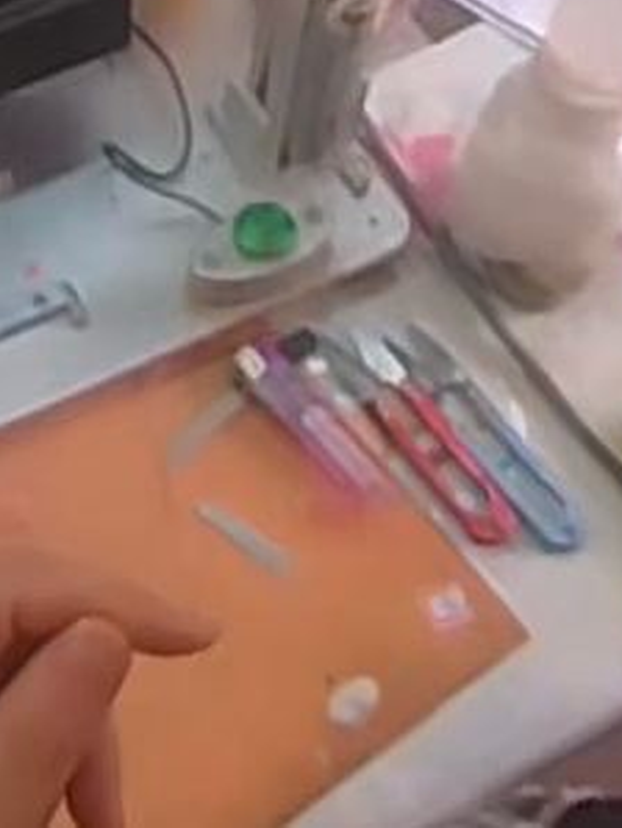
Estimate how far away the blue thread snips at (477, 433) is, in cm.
58.6
